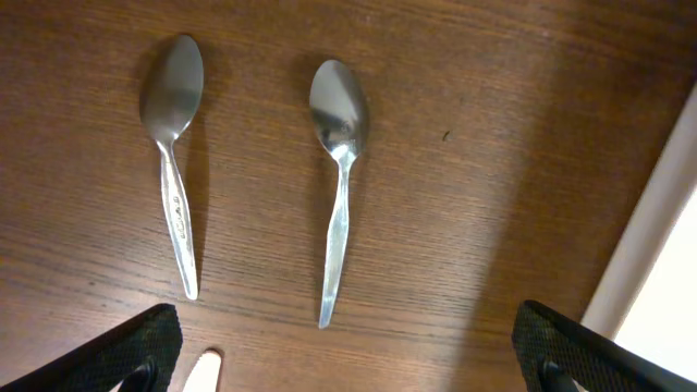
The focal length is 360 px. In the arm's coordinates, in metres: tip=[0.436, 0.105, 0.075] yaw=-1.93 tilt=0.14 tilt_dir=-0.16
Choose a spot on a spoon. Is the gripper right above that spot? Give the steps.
Spoon: at (338, 99)
Spot straight below the gripper: (352, 216)
Offset right in the picture ≈ -0.006 m
Offset up in the picture ≈ 0.054 m
Picture right, in the arm's axes = (cos(yaw), sin(yaw)) = (cos(-1.93), sin(-1.93)) = (-0.352, -0.936)
Picture up, in the arm's axes = (-sin(yaw), cos(yaw)) = (0.936, -0.352)
Move = offset right · picture right + offset up · picture up = -0.006 · (-0.352, -0.936) + 0.054 · (0.936, -0.352) = (0.053, -0.013) m
Target = tip + move = (0.436, 0.105) + (0.053, -0.013) = (0.489, 0.092) m
Distance to move = √(0.053² + (-0.013)²) = 0.055 m
Lined up (within 0.02 m)? 0.055 ≥ 0.02, so no
